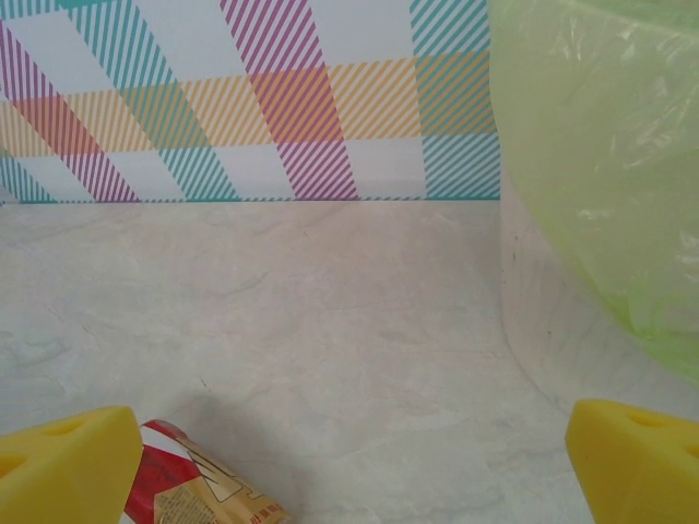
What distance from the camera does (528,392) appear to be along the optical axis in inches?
13.78

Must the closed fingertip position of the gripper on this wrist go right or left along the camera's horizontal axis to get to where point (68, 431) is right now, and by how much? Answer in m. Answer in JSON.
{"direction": "left", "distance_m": 0.052}

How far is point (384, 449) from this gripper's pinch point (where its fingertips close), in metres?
0.281

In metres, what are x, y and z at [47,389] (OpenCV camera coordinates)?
(-0.319, 0.135, 0.457)

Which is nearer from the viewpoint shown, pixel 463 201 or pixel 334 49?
pixel 334 49

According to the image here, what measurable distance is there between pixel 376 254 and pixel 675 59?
372mm

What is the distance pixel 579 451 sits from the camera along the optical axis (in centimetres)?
8.9

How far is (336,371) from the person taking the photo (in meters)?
0.398

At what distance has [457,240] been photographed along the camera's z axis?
1.515 feet

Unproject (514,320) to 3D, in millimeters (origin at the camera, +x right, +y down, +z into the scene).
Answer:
(130, 43, 327)

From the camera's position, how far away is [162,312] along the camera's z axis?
49.0 cm

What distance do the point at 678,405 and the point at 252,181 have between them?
49.2 cm

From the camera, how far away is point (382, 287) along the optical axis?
446mm

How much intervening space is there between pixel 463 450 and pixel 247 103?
407 millimetres

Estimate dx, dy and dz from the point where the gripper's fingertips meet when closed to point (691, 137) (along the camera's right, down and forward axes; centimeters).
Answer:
(8.9, -6.8, 1.8)

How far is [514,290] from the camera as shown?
299mm

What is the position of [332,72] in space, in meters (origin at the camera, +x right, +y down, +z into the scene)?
(-0.012, -0.190, 0.425)

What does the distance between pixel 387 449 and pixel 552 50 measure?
0.999 feet

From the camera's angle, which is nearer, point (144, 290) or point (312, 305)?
point (312, 305)

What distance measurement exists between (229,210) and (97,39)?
0.769 ft

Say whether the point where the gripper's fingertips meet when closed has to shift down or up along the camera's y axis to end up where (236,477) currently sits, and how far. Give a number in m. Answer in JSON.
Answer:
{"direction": "down", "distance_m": 0.122}

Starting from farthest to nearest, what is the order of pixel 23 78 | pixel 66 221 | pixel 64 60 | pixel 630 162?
1. pixel 66 221
2. pixel 23 78
3. pixel 64 60
4. pixel 630 162

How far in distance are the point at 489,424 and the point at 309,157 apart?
350 millimetres

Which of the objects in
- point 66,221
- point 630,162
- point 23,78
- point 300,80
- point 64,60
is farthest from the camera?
point 66,221

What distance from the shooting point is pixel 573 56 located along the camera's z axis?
131 mm

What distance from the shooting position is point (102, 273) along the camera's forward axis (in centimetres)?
55.4

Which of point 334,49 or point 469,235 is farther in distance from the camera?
point 469,235
